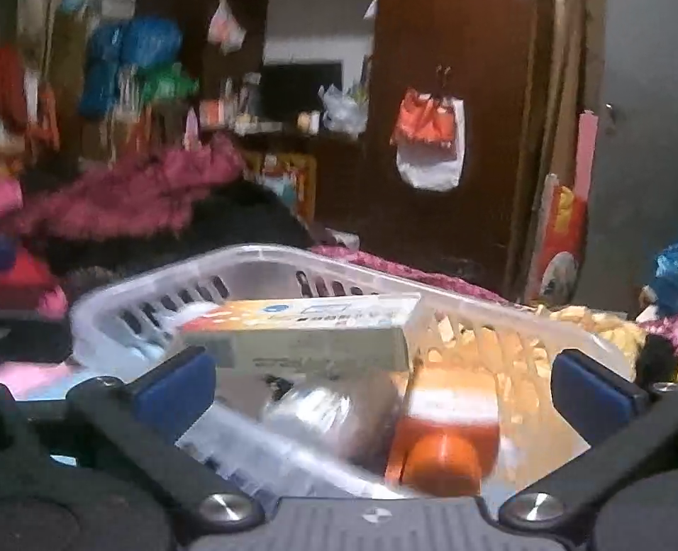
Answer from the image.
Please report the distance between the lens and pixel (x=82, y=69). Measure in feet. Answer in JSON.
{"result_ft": 9.9}
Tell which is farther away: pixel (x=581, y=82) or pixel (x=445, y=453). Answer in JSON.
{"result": "pixel (x=581, y=82)"}
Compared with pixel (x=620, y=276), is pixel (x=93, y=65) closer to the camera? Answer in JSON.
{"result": false}
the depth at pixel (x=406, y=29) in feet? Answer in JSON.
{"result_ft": 7.7}
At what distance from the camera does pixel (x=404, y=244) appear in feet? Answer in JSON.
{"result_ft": 8.6}
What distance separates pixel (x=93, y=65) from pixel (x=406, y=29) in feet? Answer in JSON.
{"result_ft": 6.7}
